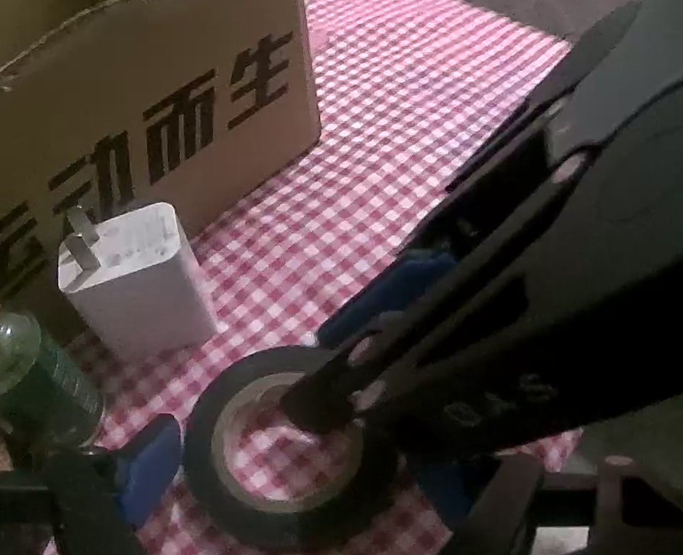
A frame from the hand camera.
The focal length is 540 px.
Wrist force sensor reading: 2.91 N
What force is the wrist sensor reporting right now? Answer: The wrist sensor is reporting a force of 2.91 N.
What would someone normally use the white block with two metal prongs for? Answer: It is normally plugged into a wall outlet to charge or power electronic devices.
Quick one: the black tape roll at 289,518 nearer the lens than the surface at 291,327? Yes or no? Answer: Yes
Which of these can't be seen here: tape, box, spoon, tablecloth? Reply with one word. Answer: Spoon
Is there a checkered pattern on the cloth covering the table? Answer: Yes, the cloth has a checkered pattern.
